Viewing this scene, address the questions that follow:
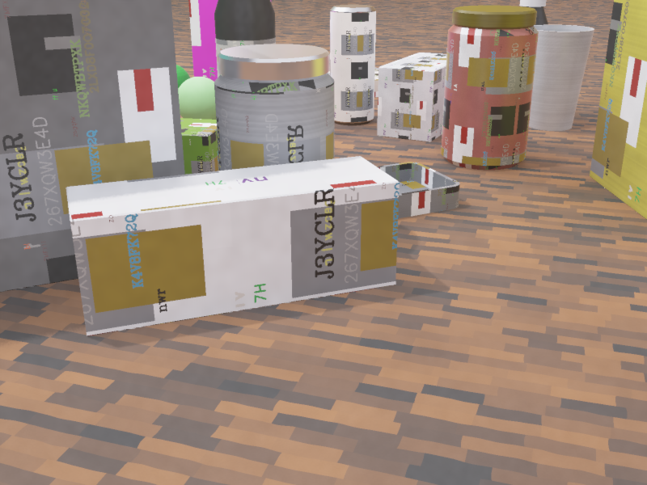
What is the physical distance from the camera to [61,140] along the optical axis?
449 mm

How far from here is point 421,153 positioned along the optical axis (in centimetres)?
76.2

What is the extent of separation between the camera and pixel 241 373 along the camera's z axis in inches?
14.89

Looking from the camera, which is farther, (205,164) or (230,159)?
(205,164)

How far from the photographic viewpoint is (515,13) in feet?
2.141

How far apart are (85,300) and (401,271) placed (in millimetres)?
204

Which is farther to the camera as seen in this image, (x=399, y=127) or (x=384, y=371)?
(x=399, y=127)

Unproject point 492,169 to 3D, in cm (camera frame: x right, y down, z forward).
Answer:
(16.2, -7.0, 70.6)

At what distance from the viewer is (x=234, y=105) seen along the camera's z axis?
477 millimetres

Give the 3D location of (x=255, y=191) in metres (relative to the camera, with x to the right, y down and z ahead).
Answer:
(-0.040, -0.029, 0.429)

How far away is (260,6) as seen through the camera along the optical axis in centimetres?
70.9

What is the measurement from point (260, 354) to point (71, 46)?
8.36 inches

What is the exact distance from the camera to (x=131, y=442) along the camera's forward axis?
327 mm

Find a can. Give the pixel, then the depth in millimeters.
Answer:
[353, 62], 846 millimeters

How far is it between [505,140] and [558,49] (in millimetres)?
184

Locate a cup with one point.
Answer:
(558, 75)

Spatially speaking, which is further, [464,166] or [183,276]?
[464,166]

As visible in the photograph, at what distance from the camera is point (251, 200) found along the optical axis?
418mm

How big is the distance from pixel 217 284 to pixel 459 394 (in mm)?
154
